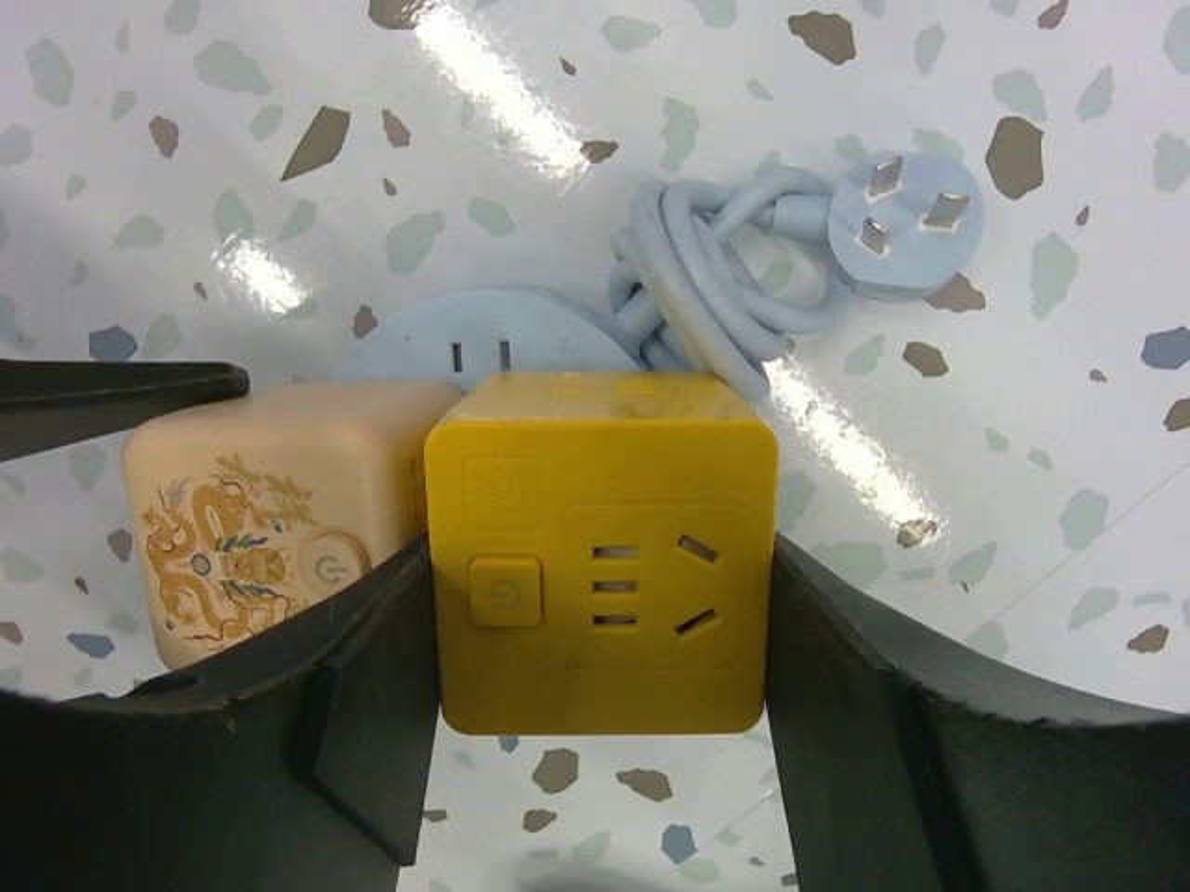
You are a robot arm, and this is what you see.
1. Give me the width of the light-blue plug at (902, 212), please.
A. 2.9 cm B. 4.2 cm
B
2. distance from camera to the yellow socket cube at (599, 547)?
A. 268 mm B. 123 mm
B
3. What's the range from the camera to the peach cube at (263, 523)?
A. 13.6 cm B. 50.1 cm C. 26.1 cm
A
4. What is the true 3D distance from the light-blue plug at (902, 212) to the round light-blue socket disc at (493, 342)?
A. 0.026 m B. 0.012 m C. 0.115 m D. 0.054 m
C
